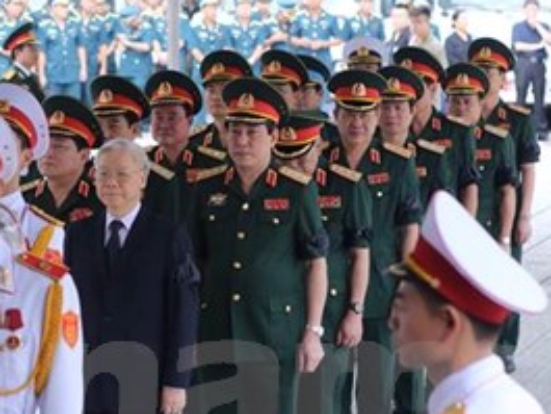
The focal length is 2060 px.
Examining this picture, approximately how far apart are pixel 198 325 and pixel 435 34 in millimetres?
19026

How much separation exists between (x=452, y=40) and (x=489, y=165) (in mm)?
15225

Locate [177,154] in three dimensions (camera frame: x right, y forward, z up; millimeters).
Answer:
(-424, 8961, 226)

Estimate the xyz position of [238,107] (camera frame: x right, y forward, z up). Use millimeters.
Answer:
(-142, 7849, 379)

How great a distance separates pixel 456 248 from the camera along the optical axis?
3.39 m

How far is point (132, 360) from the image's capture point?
278 inches

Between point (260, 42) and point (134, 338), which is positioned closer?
point (134, 338)

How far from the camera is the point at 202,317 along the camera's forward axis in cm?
783

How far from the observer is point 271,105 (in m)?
7.87

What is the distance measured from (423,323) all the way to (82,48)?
78.9 feet

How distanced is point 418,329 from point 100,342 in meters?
3.77

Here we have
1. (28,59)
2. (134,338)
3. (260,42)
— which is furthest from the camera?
(260,42)

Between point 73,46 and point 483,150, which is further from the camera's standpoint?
point 73,46

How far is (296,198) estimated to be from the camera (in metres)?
7.76

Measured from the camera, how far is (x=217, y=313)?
7.80 metres

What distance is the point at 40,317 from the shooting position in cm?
517

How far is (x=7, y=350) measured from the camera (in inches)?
201

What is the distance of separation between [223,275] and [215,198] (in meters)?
0.30

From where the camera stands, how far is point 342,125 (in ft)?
30.4

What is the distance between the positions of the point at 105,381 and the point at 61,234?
529 millimetres

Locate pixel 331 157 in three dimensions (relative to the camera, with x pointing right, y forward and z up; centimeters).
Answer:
(24, 904, 22)

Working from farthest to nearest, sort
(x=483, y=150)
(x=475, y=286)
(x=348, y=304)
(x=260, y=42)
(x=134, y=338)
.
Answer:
(x=260, y=42), (x=483, y=150), (x=348, y=304), (x=134, y=338), (x=475, y=286)
